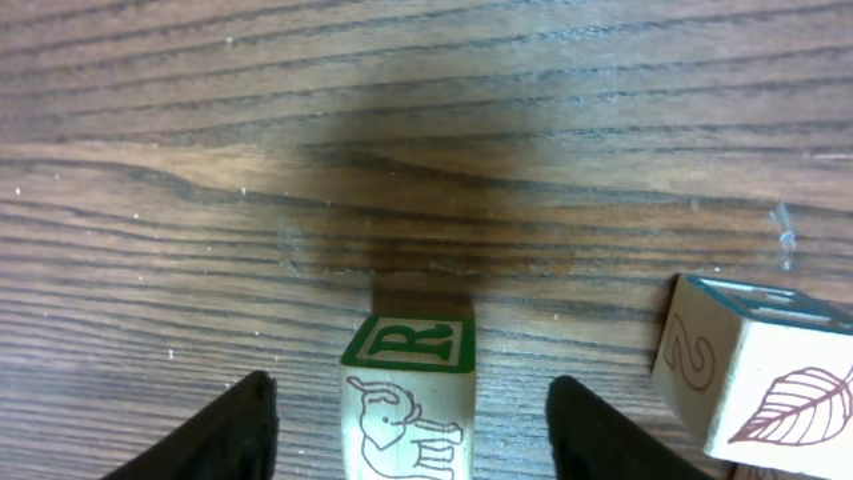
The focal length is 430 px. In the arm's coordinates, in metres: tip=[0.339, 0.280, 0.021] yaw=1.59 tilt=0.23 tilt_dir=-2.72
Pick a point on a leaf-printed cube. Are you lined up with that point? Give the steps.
Leaf-printed cube: pixel (753, 362)
Spot straight below the gripper: (421, 397)
Error right in the picture ≈ 0.063 m
Error up in the picture ≈ 0.014 m
Picture right, in the arm's axes = (cos(yaw), sin(yaw)) = (cos(1.59), sin(1.59)) = (-0.019, 1.000)
Picture up, in the arm's axes = (-sin(yaw), cos(yaw)) = (-1.000, -0.019)
Move = error right * picture right + error up * picture up = 0.063 * (-0.019, 1.000) + 0.014 * (-1.000, -0.019) = (-0.015, 0.063) m
Goal = tip + move = (0.339, 0.280) + (-0.015, 0.063) = (0.324, 0.343) m
Distance to move = sqrt((-0.015)^2 + 0.063^2) = 0.065 m
Lined up (within 0.02 m)? 0.065 >= 0.02, so no
